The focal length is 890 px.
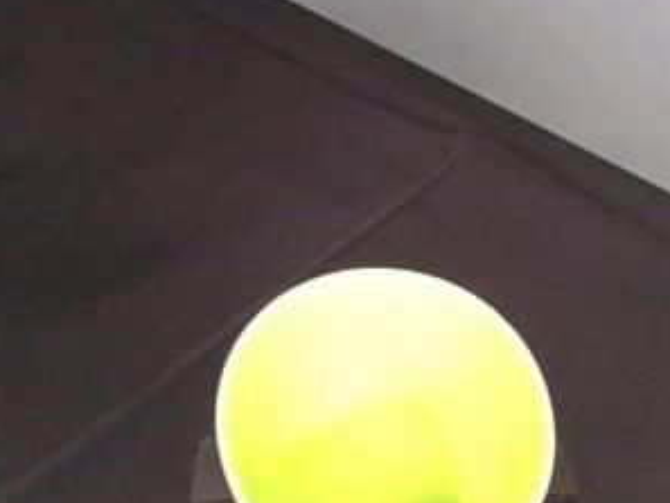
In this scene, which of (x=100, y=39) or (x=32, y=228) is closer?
(x=32, y=228)

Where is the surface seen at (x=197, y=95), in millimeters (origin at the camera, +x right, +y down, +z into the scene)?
(-75, -86, 482)

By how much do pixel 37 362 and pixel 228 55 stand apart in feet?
0.78

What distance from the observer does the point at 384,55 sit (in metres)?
0.52

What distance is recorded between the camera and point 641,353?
0.37 m

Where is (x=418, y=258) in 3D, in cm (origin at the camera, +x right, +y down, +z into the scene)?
(3.7, 0.3, 40.0)

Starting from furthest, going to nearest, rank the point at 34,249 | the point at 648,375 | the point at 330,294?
the point at 34,249 → the point at 648,375 → the point at 330,294

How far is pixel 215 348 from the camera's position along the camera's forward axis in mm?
357

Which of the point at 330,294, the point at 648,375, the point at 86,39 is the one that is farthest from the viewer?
the point at 86,39

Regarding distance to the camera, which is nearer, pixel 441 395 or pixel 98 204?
pixel 441 395

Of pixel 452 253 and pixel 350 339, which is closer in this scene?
pixel 350 339

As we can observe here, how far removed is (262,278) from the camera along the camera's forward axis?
1.264ft

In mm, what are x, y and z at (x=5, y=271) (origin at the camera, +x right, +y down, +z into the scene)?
(-141, 8, 379)

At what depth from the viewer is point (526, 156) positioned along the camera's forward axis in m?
0.46

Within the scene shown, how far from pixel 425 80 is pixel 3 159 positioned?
23.3cm

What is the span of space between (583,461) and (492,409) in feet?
0.57

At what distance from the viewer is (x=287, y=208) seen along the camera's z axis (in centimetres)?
41.9

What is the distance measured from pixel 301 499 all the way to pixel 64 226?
0.25 metres

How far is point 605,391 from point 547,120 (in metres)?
0.49

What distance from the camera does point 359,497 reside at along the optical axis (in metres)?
0.19

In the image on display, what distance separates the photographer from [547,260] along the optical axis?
403 mm

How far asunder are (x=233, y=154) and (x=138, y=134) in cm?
5.2

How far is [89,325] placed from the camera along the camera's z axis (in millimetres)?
360
